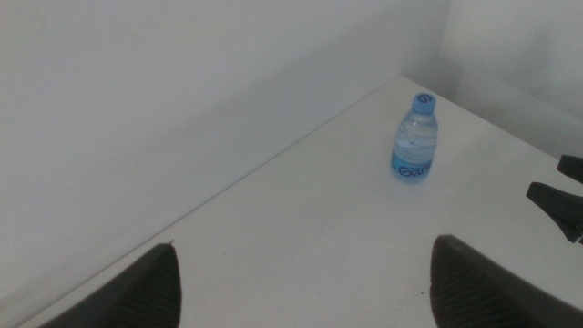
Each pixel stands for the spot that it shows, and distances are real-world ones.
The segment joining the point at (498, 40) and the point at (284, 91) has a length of 46.0 cm.
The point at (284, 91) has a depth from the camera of 68.8 cm.
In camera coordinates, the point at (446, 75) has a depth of 96.2 cm.
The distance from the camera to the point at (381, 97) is 86.1 cm.
